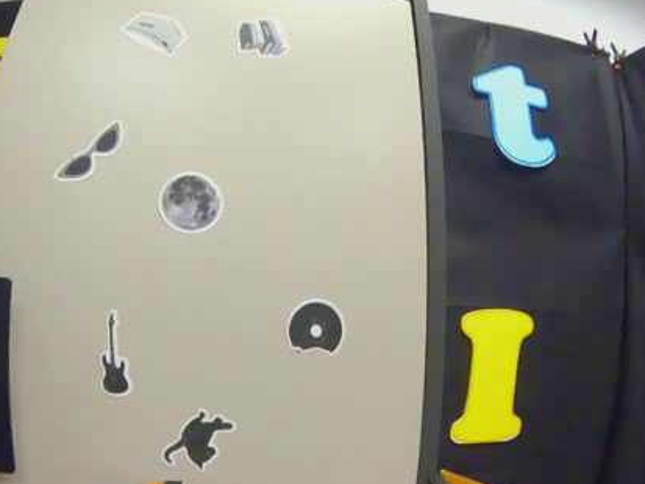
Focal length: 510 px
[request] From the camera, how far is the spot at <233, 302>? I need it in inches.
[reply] Around 11.7 inches.
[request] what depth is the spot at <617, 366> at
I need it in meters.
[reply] Around 0.848 meters.
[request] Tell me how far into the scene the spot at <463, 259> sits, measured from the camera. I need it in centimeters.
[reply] Around 87.3 centimeters.
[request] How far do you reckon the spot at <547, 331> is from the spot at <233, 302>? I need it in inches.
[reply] Around 29.5 inches.
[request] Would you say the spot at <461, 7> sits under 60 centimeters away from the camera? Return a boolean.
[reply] False
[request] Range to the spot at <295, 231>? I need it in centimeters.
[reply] Around 31.8 centimeters.
